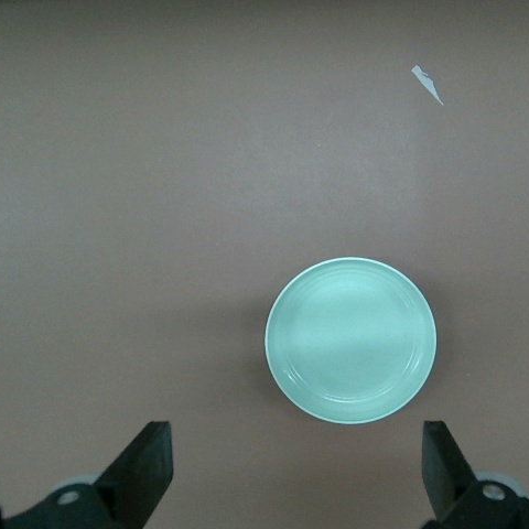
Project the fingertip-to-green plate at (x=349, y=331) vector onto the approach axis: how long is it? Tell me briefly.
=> 34.2 cm along the approach axis.
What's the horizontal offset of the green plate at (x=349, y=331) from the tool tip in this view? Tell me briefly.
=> Approximately 3.9 cm to the right.
